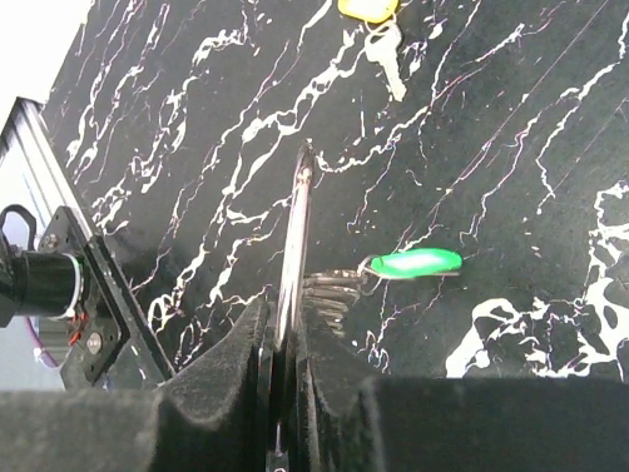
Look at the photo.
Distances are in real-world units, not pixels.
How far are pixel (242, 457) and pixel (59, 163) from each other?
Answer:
578 millimeters
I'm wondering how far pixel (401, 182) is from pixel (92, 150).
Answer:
370 millimeters
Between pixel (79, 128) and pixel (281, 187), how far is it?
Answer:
321 millimeters
